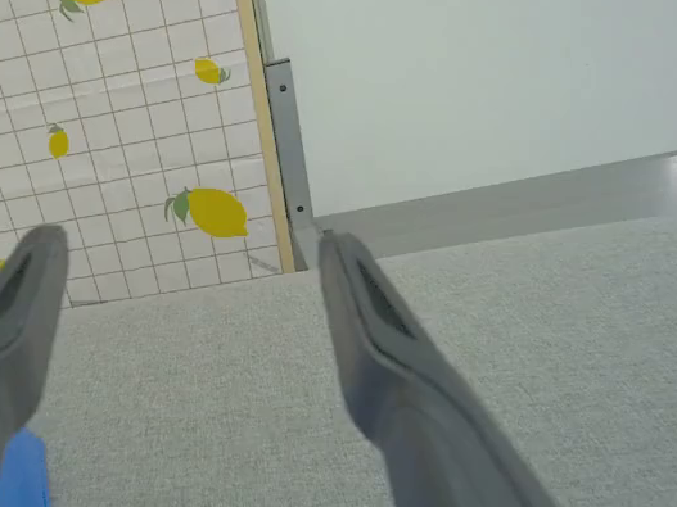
I want to know how far point column 81, row 497 is from the camera. (in cm) Format: JSON
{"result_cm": 27.2}
Looking at this photo, what's the depth of point column 279, row 404? (in cm) Format: JSON
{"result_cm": 31.9}
Guess how far point column 79, row 23 is from the lens. (in cm) Format: JSON
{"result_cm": 76.0}
Checking: how far is point column 79, row 23 from point column 207, row 484? (in cm) Format: JSON
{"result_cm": 68.6}
Let me know the depth of point column 258, row 320. (in cm) Format: JSON
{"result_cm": 39.5}
